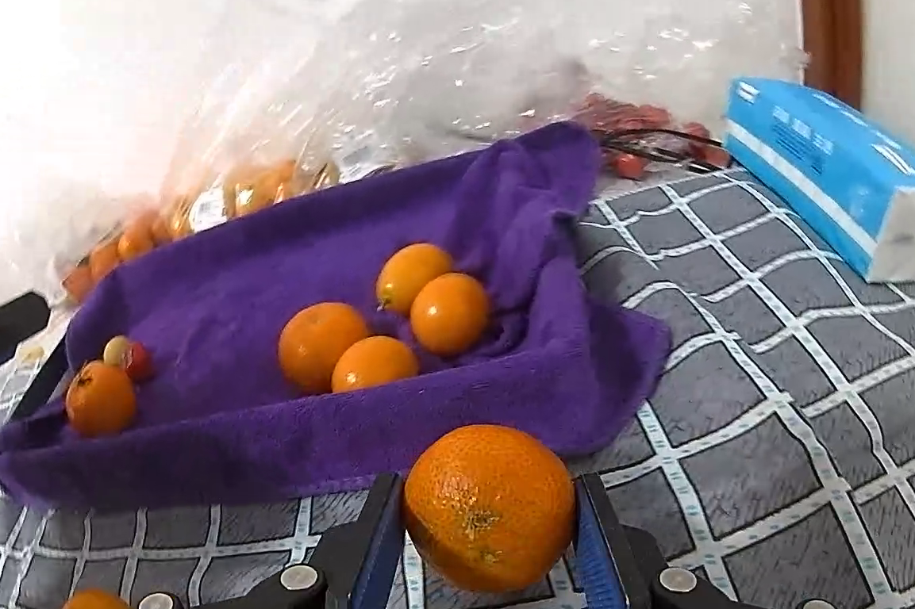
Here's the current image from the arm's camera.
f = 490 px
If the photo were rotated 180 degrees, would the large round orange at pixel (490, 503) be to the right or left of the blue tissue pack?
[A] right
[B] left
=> A
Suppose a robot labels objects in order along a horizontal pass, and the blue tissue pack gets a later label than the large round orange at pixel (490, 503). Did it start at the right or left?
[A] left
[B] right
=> A
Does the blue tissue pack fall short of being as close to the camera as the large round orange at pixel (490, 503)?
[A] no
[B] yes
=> B
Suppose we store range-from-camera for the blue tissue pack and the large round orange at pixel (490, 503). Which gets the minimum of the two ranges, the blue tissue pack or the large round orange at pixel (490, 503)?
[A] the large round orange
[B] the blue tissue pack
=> A
